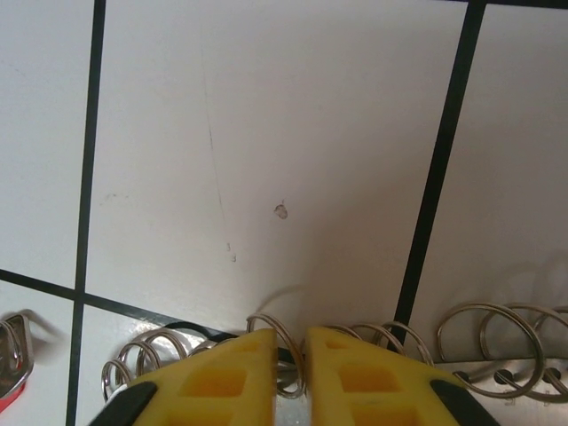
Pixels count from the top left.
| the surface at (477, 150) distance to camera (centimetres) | 8.4 |
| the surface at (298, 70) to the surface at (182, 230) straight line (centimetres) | 5.5 |
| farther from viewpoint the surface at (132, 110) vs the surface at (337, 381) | surface at (132, 110) |
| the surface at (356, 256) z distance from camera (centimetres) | 9.4 |
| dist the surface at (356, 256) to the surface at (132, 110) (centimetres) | 7.6 |
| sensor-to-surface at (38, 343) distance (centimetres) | 12.1 |
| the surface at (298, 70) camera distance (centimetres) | 9.0 |
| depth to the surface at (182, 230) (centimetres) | 10.4 |
